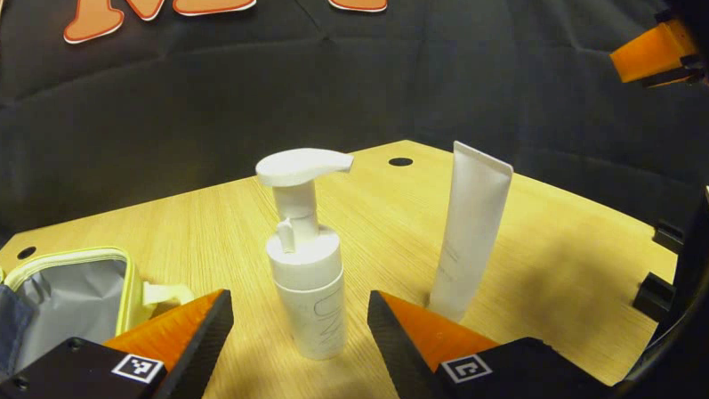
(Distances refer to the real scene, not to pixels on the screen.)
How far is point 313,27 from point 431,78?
405 millimetres

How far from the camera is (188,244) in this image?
14.70 inches

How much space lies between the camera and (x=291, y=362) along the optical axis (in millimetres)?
202

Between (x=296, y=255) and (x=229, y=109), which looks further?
(x=229, y=109)

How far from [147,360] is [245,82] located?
1.850ft

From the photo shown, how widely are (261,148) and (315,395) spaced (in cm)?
55.1

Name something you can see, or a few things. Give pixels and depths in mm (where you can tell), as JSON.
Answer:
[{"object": "suitcase", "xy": [34, 300]}, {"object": "white tube", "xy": [470, 233], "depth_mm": 184}, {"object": "white pump bottle", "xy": [308, 273], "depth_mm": 144}]

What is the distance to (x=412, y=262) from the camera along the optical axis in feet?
1.081

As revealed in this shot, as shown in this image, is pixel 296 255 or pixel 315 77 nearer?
pixel 296 255

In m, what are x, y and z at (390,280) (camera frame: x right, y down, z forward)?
(0.042, 0.101, 0.302)

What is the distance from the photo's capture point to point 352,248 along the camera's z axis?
1.181 feet

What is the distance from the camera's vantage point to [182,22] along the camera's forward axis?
1.172 ft

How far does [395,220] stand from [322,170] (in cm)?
30.9

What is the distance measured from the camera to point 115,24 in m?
0.278

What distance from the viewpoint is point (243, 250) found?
0.361 m

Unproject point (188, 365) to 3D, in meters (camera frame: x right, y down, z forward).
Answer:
(-0.051, 0.066, 0.069)

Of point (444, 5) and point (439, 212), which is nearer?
point (439, 212)

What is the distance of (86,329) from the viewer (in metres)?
0.181
